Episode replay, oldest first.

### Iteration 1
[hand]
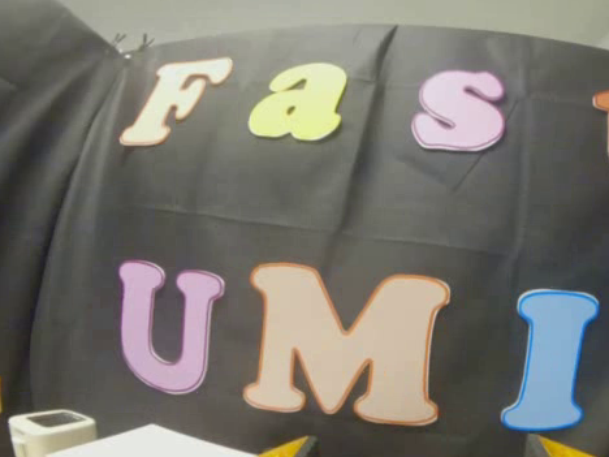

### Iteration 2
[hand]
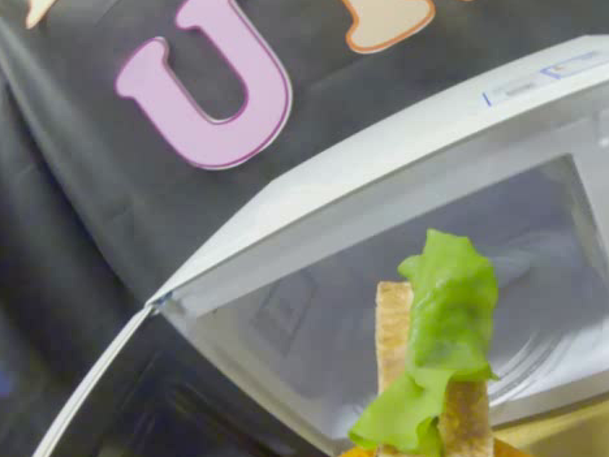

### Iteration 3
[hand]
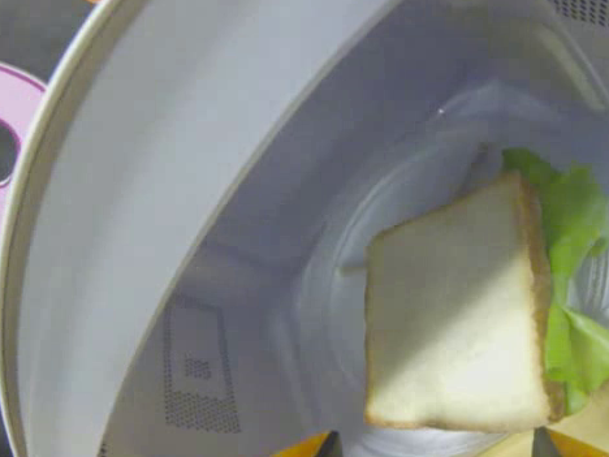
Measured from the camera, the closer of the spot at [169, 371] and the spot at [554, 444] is the spot at [554, 444].
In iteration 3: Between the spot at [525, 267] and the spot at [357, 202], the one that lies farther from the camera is the spot at [357, 202].
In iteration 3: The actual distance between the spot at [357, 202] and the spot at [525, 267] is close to 7.1 inches.
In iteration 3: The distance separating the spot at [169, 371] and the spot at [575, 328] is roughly 8.8 inches.
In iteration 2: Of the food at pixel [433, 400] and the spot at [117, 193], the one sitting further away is the spot at [117, 193].
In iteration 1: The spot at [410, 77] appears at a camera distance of 33.4 inches.
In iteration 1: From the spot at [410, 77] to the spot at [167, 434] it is 37.5 inches.
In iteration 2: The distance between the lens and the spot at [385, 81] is 19.1 inches.
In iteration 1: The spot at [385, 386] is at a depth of 26.4 inches.
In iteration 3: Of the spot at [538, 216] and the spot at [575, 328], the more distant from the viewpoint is the spot at [538, 216].
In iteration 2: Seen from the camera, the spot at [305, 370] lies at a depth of 14.0 inches.
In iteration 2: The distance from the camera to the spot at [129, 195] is 27.8 inches.
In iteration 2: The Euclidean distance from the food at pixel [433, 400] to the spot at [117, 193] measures 28.8 inches.
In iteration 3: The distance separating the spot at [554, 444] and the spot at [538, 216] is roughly 4.3 inches.
